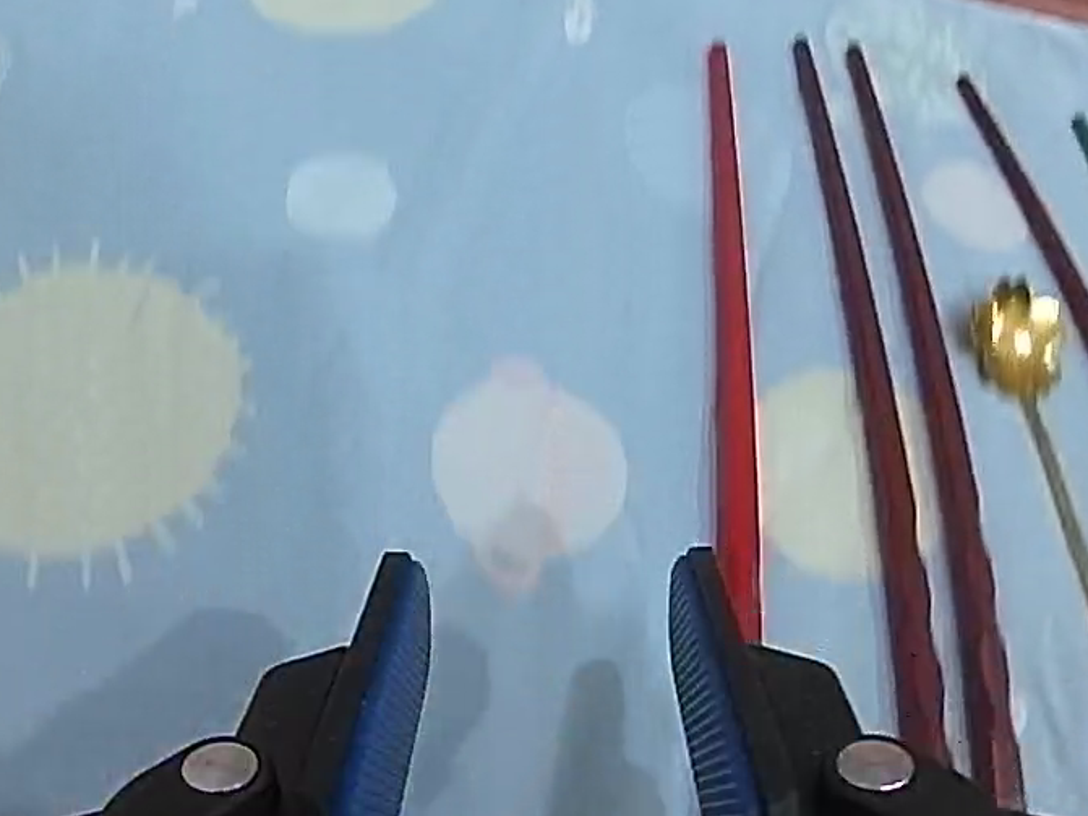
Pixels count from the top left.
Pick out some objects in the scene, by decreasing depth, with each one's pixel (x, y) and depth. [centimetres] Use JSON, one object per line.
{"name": "dark red chopstick", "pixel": [907, 594], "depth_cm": 16.9}
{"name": "dark red chopstick", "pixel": [985, 690], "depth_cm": 15.9}

